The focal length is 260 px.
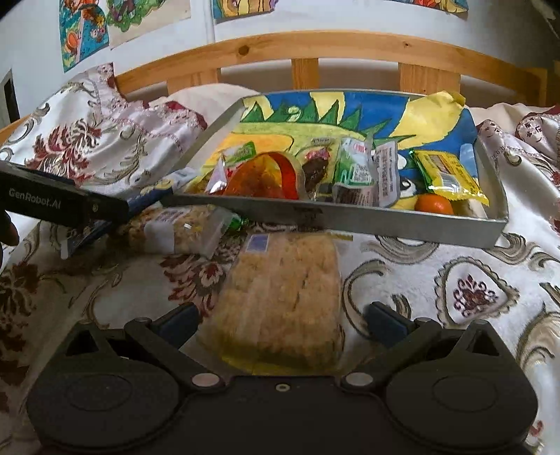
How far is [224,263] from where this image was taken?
0.650 feet

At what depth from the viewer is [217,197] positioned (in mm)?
229

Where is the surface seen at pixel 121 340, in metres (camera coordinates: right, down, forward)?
(-0.055, 0.034, 0.072)

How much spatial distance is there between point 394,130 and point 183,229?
285 mm

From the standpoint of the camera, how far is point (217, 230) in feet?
0.69

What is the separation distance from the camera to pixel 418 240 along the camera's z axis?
19.5 cm

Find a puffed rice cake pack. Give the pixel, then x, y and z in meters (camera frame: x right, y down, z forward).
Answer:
(284, 298), at (0.000, 0.032, 0.145)

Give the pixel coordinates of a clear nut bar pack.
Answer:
(182, 235)

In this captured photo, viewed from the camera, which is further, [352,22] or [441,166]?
[352,22]

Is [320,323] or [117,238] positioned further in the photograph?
[117,238]

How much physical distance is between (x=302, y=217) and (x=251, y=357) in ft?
0.41

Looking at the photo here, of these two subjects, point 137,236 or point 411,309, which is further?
point 137,236

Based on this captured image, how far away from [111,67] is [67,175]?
31.1cm

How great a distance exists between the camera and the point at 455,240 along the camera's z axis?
0.18 meters

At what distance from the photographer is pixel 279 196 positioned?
0.22m

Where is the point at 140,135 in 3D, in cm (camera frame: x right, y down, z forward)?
(-22.9, -16.9, 35.1)

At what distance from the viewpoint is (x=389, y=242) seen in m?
0.20

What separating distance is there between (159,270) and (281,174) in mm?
129

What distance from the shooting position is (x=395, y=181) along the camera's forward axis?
7.34 inches

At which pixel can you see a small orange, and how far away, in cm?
(433, 204), 17.7 cm

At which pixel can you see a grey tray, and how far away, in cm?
[385, 224], 19.2 cm
